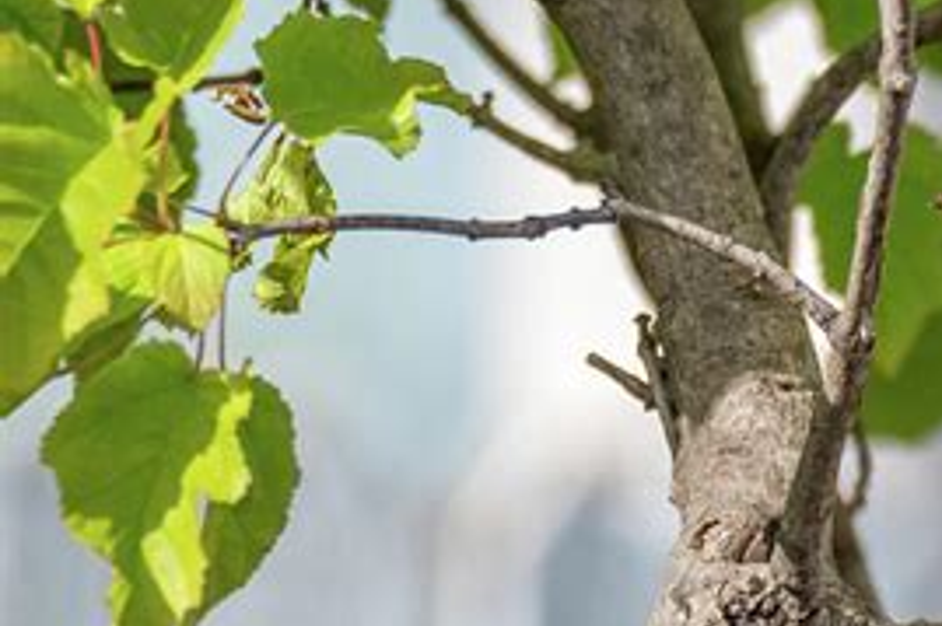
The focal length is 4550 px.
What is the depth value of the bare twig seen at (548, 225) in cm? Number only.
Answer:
99.9
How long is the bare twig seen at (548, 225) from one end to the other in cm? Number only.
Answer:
13.7
